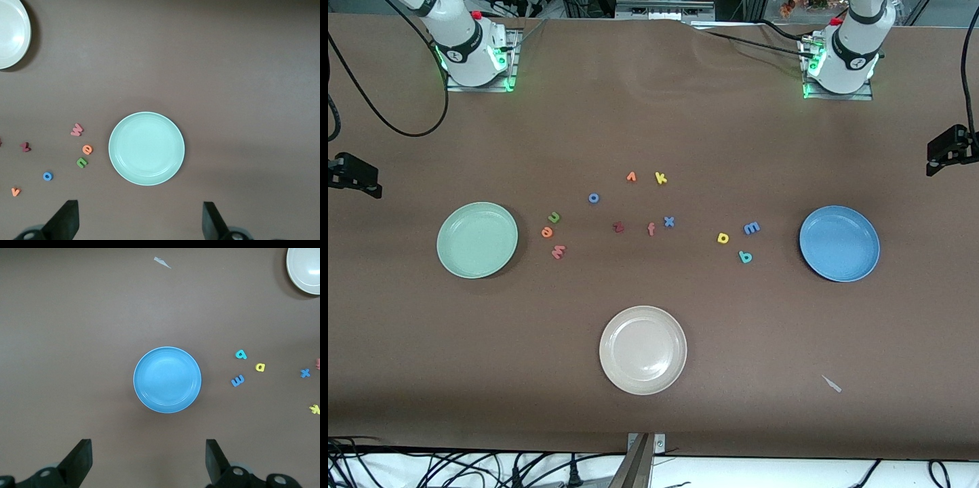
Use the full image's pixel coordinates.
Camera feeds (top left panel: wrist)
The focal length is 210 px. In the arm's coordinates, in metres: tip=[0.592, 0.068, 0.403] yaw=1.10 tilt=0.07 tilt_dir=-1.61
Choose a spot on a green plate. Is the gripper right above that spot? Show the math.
Green plate: at (147, 149)
Going straight down, the gripper lands at: (160, 130)
Gap right in the picture ≈ -0.035 m
Gap up in the picture ≈ -0.052 m
Picture right, in the arm's axes = (cos(yaw), sin(yaw)) = (cos(1.10), sin(1.10)) = (0.454, 0.891)
Picture up, in the arm's axes = (-sin(yaw), cos(yaw)) = (-0.891, 0.454)
Move = gap right * picture right + gap up * picture up = -0.035 * (0.454, 0.891) + (-0.052) * (-0.891, 0.454) = (0.030, -0.055) m
Goal = tip + move = (0.592, 0.068) + (0.030, -0.055) = (0.622, 0.013) m
Distance to move = sqrt(0.030^2 + (-0.055)^2) = 0.063 m
Lined up (within 0.02 m)? 0.063 >= 0.02, so no
